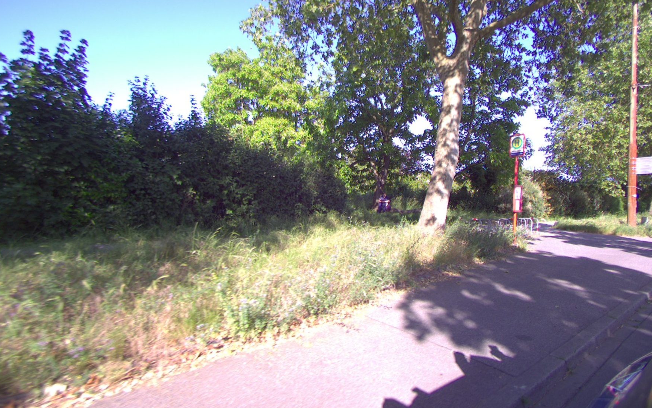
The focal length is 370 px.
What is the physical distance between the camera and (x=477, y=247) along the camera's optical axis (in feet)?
27.1

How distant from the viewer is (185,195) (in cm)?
985

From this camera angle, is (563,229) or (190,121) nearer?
(190,121)

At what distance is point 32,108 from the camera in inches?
300

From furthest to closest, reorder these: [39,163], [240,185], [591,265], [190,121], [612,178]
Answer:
[612,178] > [240,185] > [190,121] > [591,265] > [39,163]

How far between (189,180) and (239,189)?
1.44 metres

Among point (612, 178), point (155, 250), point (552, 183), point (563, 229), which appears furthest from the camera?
point (552, 183)

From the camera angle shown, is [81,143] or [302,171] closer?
[81,143]

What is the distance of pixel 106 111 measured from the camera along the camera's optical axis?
9.34 metres

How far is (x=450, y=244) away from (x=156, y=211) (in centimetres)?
700

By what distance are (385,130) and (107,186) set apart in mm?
13945

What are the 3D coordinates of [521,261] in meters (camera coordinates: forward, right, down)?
(8.22, 4.35, 1.24)

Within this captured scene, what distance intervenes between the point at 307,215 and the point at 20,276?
8.76m

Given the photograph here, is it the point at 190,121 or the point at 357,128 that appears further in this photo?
the point at 357,128

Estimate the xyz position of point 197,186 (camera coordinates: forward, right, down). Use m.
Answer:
(10.24, -3.60, -0.47)

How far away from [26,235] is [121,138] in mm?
3005

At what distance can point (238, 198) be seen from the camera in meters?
10.7

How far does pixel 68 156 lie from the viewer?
787 centimetres

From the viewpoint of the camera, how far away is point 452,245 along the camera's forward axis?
22.6 ft

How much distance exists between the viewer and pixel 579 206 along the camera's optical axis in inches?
1255

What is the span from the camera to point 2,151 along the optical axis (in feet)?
23.9

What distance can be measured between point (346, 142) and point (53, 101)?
1479cm

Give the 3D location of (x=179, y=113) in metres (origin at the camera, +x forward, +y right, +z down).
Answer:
(10.34, -4.14, -2.45)
